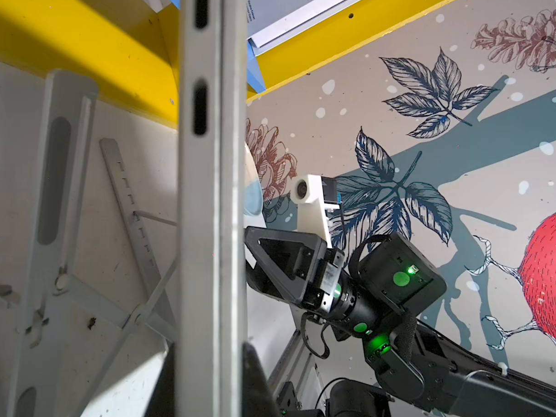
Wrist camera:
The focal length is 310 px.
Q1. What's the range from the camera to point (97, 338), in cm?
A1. 22.1 centimetres.

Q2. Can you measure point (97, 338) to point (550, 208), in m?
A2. 0.786 metres.

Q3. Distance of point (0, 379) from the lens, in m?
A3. 0.151 metres.

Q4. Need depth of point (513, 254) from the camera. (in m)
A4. 0.703 metres.

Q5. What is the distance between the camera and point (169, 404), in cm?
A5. 6.8 centimetres.

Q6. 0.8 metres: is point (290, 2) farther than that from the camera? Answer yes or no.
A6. No.

